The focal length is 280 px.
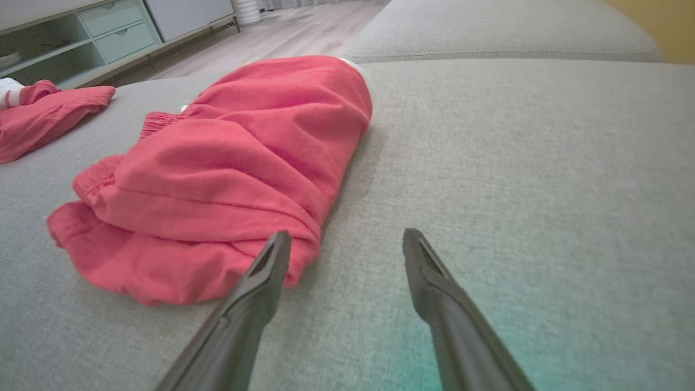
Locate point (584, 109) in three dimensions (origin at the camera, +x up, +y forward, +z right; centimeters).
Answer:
(6.2, 20.4, 17.1)

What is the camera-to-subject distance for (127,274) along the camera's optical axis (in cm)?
13.1

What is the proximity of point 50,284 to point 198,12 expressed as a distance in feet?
9.11

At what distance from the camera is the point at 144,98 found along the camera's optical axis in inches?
14.77

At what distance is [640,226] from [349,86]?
6.54 inches

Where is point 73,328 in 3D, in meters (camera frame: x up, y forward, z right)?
(-0.070, 0.136, -0.146)

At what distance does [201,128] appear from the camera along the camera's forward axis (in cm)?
13.5

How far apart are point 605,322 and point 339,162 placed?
13.6cm

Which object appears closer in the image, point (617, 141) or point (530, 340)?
point (530, 340)

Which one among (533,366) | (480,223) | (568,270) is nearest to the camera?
(533,366)

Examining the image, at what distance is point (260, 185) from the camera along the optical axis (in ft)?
0.42

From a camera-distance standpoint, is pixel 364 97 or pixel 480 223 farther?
pixel 364 97

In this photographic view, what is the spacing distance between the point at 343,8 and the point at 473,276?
3.52 m

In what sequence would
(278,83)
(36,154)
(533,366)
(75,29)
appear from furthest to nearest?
(75,29), (36,154), (278,83), (533,366)

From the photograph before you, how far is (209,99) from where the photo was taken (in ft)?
0.59

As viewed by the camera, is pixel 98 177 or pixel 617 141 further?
pixel 617 141

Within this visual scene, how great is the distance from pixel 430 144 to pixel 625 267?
11.8 cm

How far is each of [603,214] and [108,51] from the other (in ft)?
7.85

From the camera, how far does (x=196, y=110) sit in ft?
0.59

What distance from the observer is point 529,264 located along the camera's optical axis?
12.2 centimetres

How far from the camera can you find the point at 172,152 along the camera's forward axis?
125 millimetres

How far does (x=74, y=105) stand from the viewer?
1.063 ft

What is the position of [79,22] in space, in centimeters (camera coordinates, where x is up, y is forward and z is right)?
(97.4, 152.3, -149.6)
